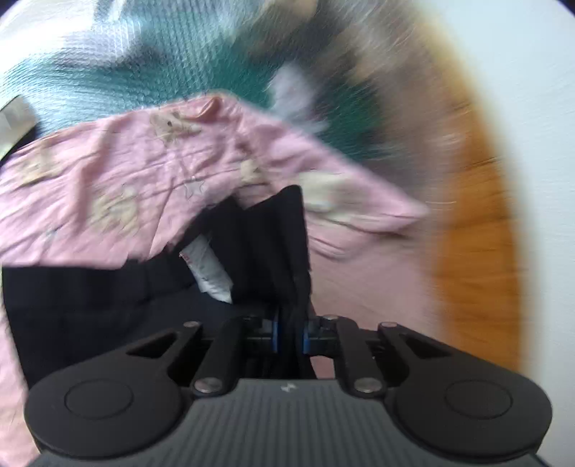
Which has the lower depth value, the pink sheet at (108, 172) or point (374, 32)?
The pink sheet at (108, 172).
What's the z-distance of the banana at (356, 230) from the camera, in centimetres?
Not in this picture.
